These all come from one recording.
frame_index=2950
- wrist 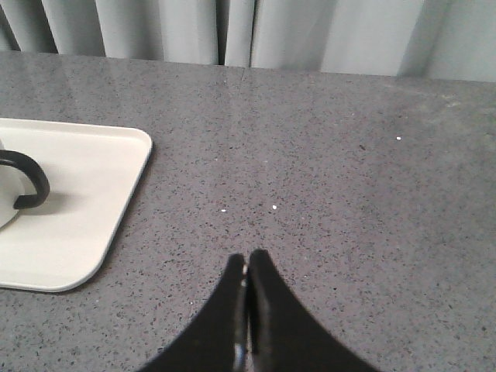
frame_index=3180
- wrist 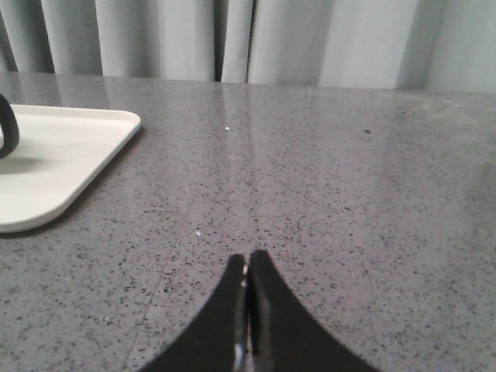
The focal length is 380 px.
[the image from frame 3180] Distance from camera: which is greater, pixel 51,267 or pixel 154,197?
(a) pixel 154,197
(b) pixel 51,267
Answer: a
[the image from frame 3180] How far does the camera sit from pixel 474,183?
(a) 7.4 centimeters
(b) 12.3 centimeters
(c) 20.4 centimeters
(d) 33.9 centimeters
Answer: d
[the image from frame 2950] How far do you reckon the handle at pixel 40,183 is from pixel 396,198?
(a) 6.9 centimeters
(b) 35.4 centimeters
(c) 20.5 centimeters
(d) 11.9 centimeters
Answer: b
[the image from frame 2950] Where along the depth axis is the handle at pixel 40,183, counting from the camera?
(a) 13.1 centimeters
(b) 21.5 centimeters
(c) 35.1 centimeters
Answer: c
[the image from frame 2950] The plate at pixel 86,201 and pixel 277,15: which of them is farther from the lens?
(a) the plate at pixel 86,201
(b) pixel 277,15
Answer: b
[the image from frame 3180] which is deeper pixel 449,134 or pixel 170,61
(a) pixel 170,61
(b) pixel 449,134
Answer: a
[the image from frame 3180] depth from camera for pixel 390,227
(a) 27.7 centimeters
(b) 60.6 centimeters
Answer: a
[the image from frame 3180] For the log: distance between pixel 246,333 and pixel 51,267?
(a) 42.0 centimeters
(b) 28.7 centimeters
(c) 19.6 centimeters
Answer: c
